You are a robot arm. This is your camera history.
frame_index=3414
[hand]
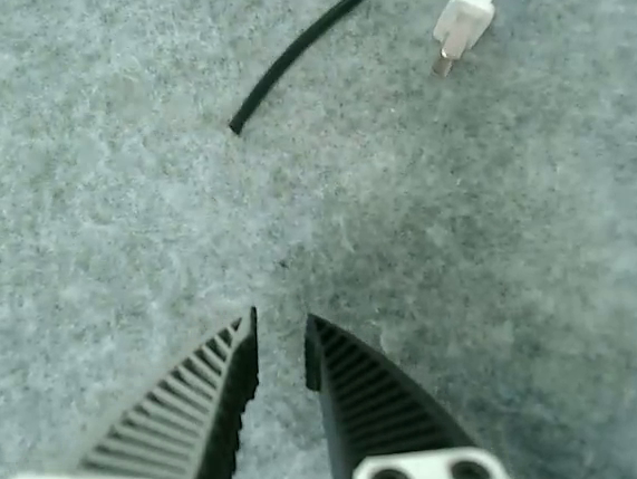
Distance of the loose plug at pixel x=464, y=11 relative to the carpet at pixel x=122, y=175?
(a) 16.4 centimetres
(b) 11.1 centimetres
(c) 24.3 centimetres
b
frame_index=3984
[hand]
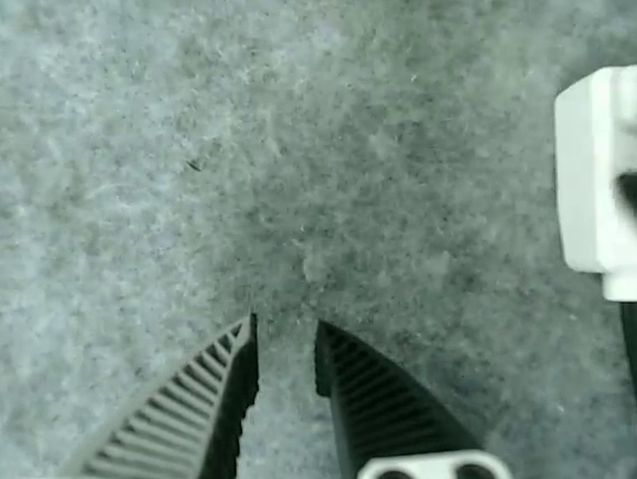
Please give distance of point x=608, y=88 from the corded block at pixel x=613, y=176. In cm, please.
1.9 centimetres
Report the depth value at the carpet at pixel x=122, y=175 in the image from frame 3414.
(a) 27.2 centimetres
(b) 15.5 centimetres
b
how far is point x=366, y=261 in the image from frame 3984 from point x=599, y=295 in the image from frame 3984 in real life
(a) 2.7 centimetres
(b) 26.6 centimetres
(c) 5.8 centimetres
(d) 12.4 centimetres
c
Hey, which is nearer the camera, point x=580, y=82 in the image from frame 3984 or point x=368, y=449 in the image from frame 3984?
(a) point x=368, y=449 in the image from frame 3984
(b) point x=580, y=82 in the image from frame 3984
a
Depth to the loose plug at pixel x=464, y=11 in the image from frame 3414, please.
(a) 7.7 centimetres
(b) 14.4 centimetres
b
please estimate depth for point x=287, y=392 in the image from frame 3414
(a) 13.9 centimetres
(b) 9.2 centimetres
a
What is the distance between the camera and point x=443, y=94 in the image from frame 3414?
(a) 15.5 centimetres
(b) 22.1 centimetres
a
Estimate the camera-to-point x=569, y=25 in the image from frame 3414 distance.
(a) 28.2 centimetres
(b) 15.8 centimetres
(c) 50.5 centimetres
b
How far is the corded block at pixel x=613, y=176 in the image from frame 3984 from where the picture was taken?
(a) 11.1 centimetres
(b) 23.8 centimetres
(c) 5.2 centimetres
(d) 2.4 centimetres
a
